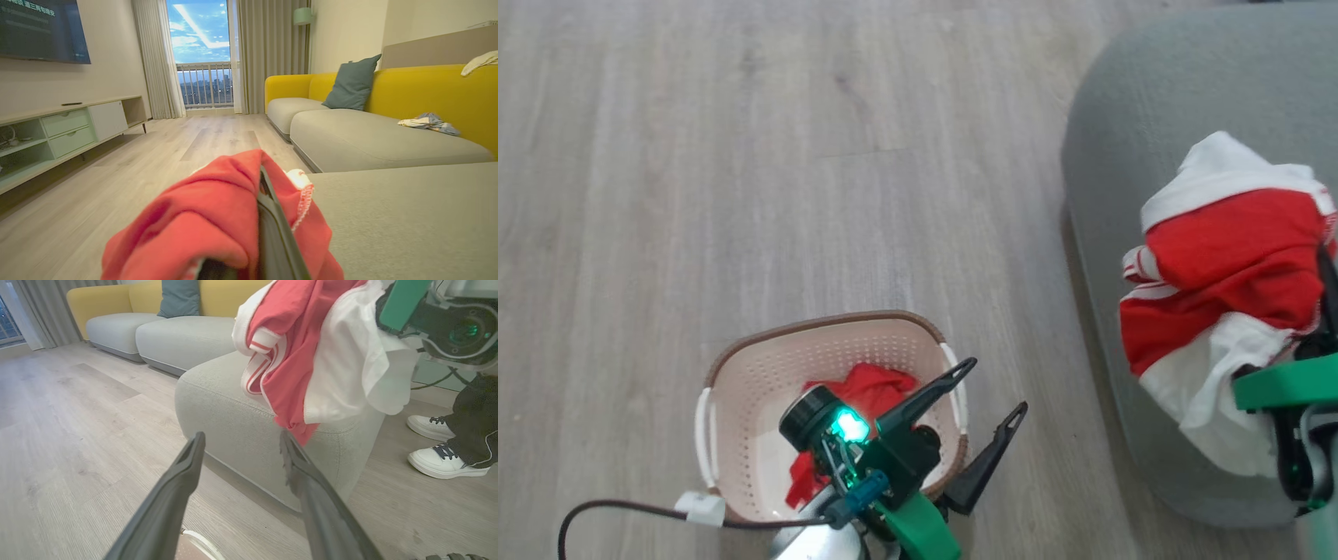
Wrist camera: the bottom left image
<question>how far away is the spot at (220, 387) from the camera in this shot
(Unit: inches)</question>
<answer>19.3 inches</answer>
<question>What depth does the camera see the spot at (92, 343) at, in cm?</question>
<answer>228.5 centimetres</answer>
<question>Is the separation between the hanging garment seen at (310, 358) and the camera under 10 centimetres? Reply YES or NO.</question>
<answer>NO</answer>
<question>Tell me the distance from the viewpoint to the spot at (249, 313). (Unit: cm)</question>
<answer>21.0 centimetres</answer>
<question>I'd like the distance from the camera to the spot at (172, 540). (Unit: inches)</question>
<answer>2.7 inches</answer>
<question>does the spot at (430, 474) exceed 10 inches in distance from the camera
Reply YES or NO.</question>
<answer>YES</answer>
